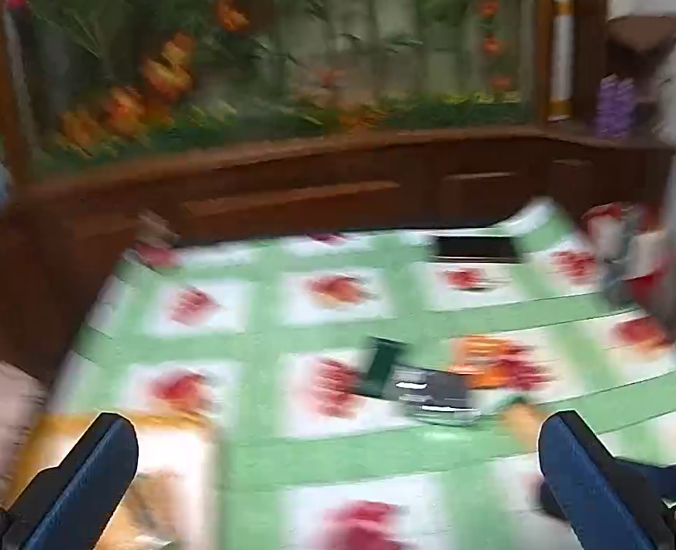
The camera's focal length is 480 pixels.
How long would a straight line from pixel 70,97 to pixel 356,297 be, in cm?
=> 118.9 centimeters.
Along the viewing direction, how far away is pixel 272,80, in cm?
=> 137.4 centimeters.
does the camera sit more than 50 centimeters from pixel 356,297
=> Yes.
